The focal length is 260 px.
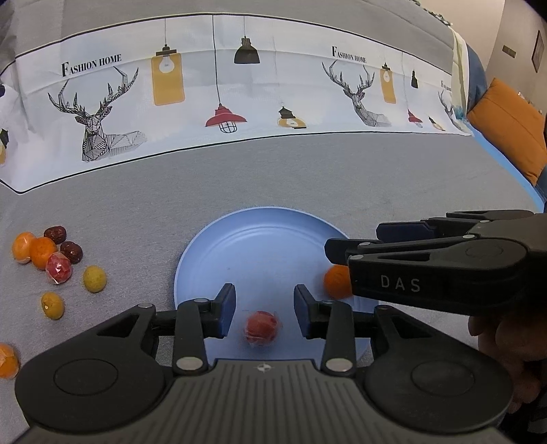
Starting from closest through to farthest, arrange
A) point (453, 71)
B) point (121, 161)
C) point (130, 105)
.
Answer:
point (121, 161)
point (130, 105)
point (453, 71)

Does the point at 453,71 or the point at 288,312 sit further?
the point at 453,71

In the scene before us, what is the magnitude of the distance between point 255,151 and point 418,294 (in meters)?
0.374

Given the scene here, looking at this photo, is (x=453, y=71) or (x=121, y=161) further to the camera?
(x=453, y=71)

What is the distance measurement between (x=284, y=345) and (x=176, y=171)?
0.928 ft

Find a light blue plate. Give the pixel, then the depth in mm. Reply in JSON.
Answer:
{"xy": [259, 246], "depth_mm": 284}

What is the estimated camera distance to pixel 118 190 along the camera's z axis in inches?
12.50

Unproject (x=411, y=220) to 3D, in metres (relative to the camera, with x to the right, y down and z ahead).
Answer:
(0.234, -0.013, 0.362)

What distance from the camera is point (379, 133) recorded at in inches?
22.21

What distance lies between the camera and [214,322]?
99 millimetres

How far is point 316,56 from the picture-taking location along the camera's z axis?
512 millimetres

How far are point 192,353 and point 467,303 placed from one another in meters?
0.097

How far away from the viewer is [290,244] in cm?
29.0

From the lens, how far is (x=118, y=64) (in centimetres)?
35.7

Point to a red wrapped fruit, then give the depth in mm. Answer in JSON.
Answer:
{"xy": [261, 330], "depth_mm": 198}

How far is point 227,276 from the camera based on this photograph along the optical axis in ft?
0.840

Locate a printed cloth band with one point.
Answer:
(218, 102)

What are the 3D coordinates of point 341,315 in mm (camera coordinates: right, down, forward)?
(29, 33, 91)

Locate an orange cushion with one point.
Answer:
[509, 122]

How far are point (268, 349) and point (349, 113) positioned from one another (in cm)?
57.9

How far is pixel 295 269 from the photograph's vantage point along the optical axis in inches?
10.66
